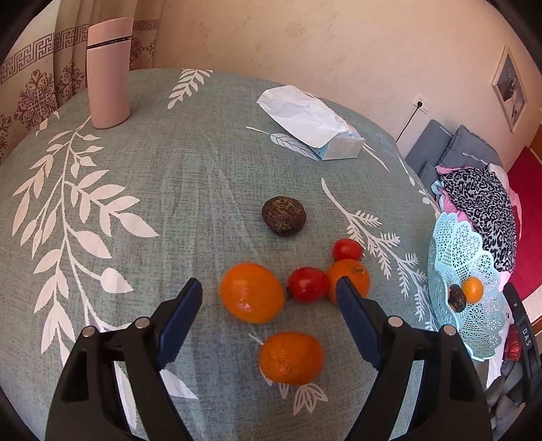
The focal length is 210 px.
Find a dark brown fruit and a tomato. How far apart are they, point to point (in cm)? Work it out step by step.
Dark brown fruit: pixel (283, 213), depth ≈ 17.5 cm
Tomato: pixel (307, 282), depth ≈ 14.0 cm
Gap across the image ≈ 5.2 cm
Depth gap = 17.5 - 14.0 = 3.5 cm
Straight-line distance = sqrt(gap across the image^2 + depth gap^2) = sqrt(5.2^2 + 3.5^2) = 6.3 cm
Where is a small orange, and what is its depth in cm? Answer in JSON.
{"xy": [349, 267], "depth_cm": 14.9}
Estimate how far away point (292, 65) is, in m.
0.775
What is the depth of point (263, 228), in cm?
18.4
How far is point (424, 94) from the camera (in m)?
0.850
